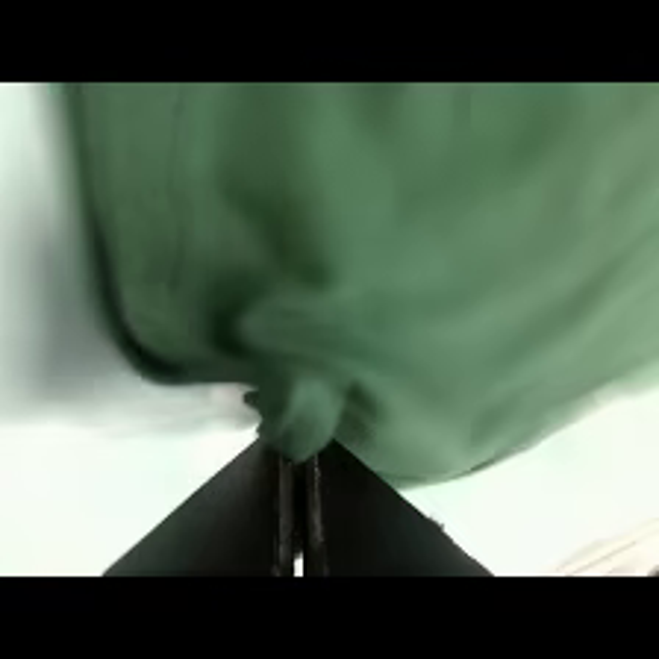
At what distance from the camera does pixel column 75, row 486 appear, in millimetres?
Looking through the camera, pixel column 75, row 486 is about 170 millimetres away.
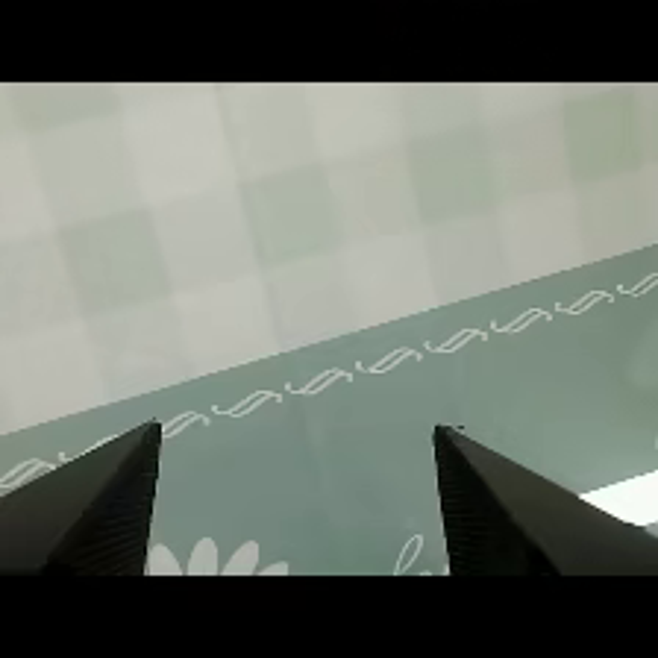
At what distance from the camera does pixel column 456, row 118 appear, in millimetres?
Looking through the camera, pixel column 456, row 118 is about 326 millimetres away.
